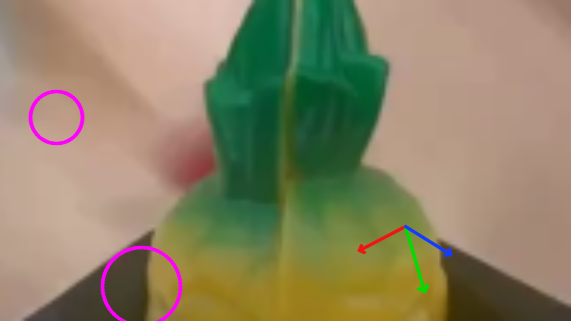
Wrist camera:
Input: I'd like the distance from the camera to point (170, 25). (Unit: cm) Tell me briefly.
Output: About 20.3 cm.
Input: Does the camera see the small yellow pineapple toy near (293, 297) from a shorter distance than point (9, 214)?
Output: Yes.
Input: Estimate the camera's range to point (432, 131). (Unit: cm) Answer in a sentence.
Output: It's 19.2 cm away.
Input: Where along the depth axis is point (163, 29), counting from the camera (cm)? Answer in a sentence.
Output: It's 20.3 cm away.
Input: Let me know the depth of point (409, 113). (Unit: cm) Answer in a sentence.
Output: The camera is 19.3 cm from point (409, 113).
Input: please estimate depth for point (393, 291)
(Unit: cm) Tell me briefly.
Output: Roughly 7.4 cm.
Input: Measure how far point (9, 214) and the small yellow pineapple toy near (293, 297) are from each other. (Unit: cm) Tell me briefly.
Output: Looks like 19.7 cm.
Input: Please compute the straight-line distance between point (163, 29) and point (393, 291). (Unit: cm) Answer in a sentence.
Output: They're about 15.6 cm apart.
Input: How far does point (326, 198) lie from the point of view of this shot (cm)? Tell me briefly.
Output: 7.9 cm, roughly.
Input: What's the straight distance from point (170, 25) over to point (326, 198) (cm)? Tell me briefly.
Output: Straight line: 14.3 cm.
